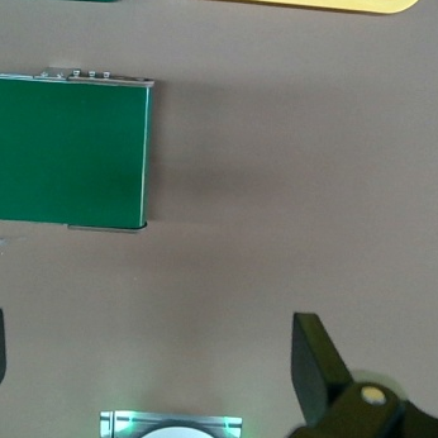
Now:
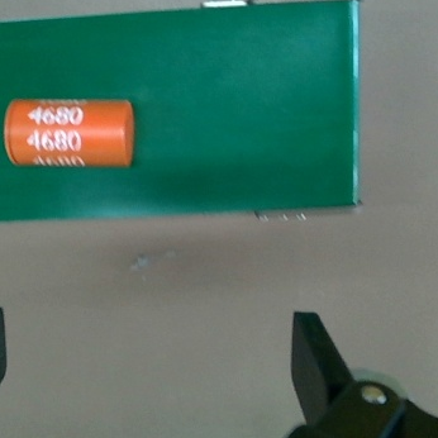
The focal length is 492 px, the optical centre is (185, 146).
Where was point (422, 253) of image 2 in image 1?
[208, 258]
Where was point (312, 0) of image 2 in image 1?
[115, 84]
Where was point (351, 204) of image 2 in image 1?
[137, 227]
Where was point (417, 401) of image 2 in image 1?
[199, 359]
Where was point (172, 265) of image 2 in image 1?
[23, 247]
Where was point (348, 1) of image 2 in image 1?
[143, 88]
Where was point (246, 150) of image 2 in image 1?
[61, 182]
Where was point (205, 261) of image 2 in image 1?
[48, 247]
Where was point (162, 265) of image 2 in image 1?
[15, 246]
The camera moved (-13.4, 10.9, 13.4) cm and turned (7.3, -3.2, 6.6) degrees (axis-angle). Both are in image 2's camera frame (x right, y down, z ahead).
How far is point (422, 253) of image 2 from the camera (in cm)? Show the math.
Match in image 1: (208, 258)
Lens distortion: small
With the camera's turn undone = (208, 258) rotated by (-7.3, 3.2, -6.6) degrees = (254, 322)
Disparity in x = 254 − 422 = -168 px
Pixels from centre = 254 − 185 = 69 px
Depth = (focal length × move right − pixels from centre × move ahead) ÷ disparity = (492 × (-13.4) − 69 × 13.4) ÷ (-168) = (-6592.8 − 924.6) ÷ (-168) = -7517.4 ÷ (-168) = 44.7 cm
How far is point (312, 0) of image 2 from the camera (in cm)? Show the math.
Match in image 1: (115, 84)
Lens distortion: small
With the camera's turn undone = (115, 84) rotated by (-7.3, 3.2, -6.6) degrees = (140, 154)
Disparity in x = 140 − 312 = -172 px
Pixels from centre = 140 − 185 = -45 px
Depth = (focal length × move right − pixels from centre × move ahead) ÷ disparity = (492 × (-13.4) − (-45) × 13.4) ÷ (-172) = (-6592.8 − (-603)) ÷ (-172) = -5989.8 ÷ (-172) = 34.8 cm
